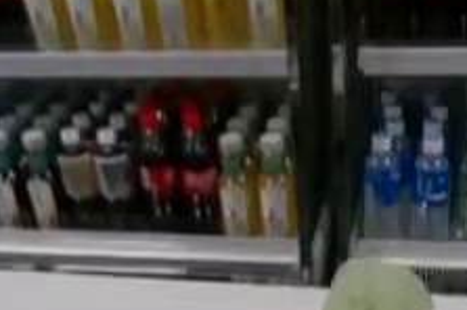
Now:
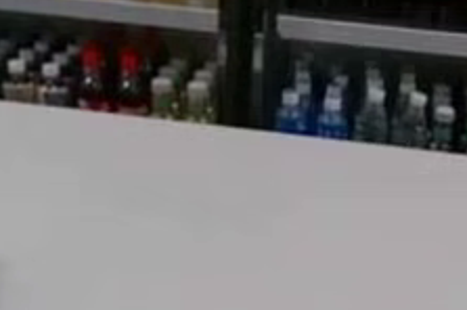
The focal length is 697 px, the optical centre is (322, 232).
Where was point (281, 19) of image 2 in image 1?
[363, 53]
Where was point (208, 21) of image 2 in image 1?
[277, 65]
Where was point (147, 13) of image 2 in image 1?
[208, 63]
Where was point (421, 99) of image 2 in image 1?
out of view
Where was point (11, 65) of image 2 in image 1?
[64, 136]
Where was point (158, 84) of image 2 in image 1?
[226, 142]
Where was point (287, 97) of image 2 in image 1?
[377, 142]
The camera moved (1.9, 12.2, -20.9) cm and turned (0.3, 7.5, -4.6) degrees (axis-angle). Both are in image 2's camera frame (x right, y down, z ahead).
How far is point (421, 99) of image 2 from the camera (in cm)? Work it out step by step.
Same point in image 1: out of view, so can't triangulate
Depth ≈ 130.8 cm
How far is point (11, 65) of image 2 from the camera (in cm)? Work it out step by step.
Same point in image 1: (64, 136)
Lens distortion: small
Corrected for the turn = (64, 136) rotated by (-0.3, -7.5, 4.6) degrees = (-36, 109)
Parallax in x = -36 − 11 = -47 px
Pixels from centre = -36 − 322 = -358 px
Depth = (focal length × move right − pixels from centre × move ahead) / parallax = (697 × 1.9 − (-358) × (-20.9)) / (-47) = (1324.3 − 7482.2) / (-47) = -6157.9 / (-47) = 131.0 cm
